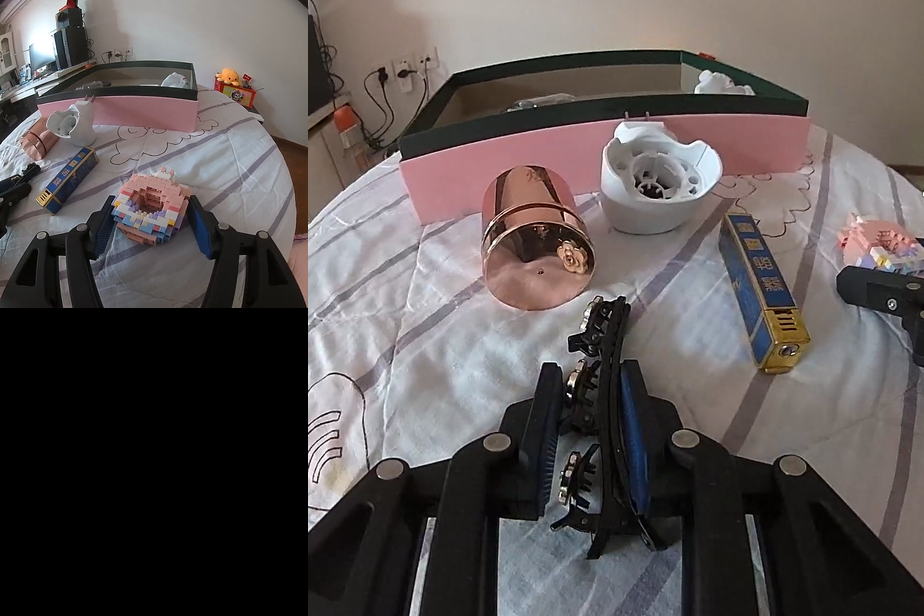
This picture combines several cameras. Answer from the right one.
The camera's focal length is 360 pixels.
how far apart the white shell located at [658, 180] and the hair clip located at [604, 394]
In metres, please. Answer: I get 0.110 m.
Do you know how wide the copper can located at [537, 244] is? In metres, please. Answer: Roughly 0.041 m.
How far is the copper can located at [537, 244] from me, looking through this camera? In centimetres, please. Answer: The depth is 13.0 cm.
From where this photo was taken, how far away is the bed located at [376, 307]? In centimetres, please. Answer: Somewhere near 15.1 cm.
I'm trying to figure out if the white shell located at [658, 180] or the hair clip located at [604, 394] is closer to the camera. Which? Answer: The hair clip is nearer.
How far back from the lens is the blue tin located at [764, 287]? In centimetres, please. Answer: Close to 12.3 cm.
